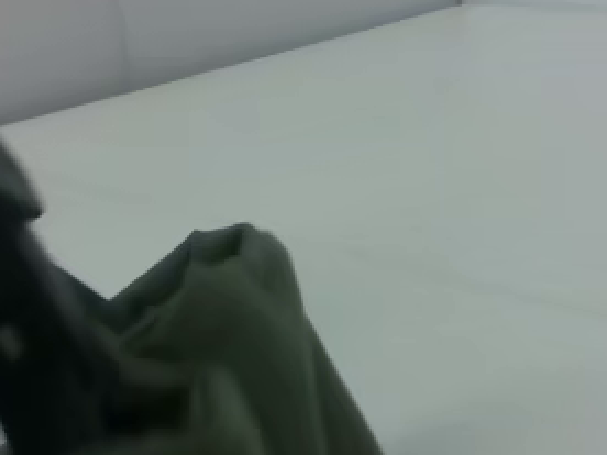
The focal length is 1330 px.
Seen from the camera, the surface at column 425, row 370 lies at a depth of 52.3 cm.
Measured from the camera, the surface at column 458, row 16 is 128.8 cm away.
Of the two, the surface at column 586, row 401 and the surface at column 421, row 258, the farther is the surface at column 421, row 258.
